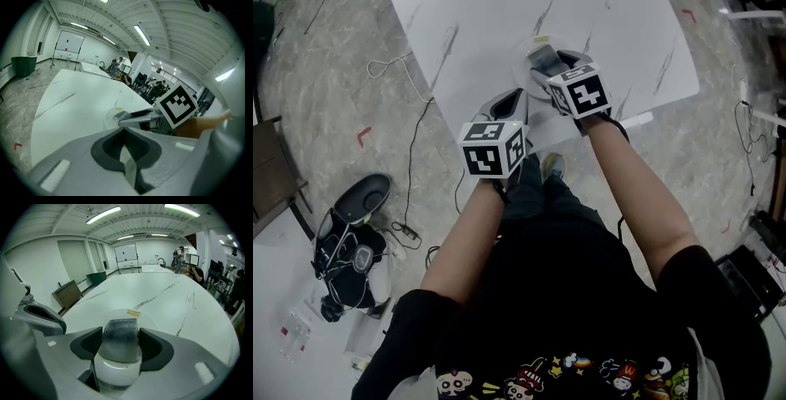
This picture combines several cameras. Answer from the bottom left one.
1. Which is closer: point column 162, row 255, point column 164, row 326?
point column 164, row 326
2. Determine the distance from point column 128, row 254 to the white plate at column 147, row 320.
approximately 3.60 metres
3. From the camera's viewpoint, is the white plate at column 147, row 320 closer in than point column 73, row 324?
yes
4. Find which of point column 146, row 249 and point column 101, row 276 lies farther from the camera.
point column 146, row 249
